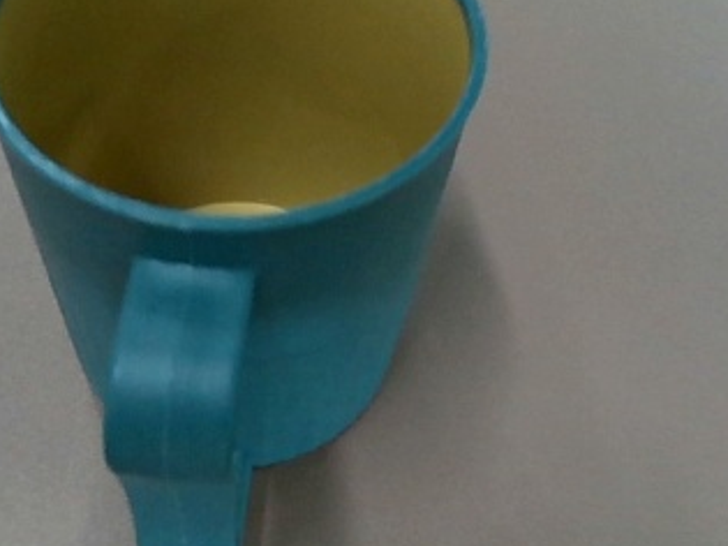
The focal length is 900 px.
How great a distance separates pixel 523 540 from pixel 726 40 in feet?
0.622

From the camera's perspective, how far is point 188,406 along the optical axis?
0.116 meters

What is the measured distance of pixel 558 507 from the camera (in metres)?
0.199

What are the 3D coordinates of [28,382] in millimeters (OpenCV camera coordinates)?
(-76, 25, 200)

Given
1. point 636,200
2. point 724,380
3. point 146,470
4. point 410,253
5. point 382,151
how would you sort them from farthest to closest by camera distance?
point 636,200 → point 724,380 → point 382,151 → point 410,253 → point 146,470

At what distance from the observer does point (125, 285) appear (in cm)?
13.1

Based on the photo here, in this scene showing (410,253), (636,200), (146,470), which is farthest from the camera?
(636,200)

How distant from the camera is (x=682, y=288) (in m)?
0.237

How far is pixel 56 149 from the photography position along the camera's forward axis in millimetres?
172

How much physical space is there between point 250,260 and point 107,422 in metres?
0.029

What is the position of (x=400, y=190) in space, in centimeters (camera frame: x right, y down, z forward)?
(0.5, -1.2, 12.8)

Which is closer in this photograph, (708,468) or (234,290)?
(234,290)

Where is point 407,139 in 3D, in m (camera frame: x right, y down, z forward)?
(0.009, -0.028, 0.186)

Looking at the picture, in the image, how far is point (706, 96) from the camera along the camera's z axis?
281 millimetres

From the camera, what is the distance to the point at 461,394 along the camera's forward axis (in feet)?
0.696

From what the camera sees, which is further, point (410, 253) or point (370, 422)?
point (370, 422)

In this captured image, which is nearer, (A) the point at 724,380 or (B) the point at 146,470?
(B) the point at 146,470

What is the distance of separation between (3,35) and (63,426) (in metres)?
0.092

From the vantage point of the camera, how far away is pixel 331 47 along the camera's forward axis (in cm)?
18.7

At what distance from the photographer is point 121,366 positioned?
0.379 feet

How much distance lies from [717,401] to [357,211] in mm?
134

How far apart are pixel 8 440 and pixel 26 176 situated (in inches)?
3.44

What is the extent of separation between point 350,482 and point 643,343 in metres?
0.083
